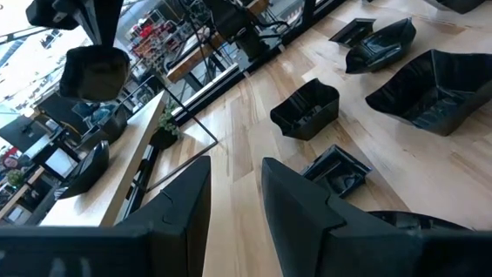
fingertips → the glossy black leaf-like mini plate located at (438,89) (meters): 0.311
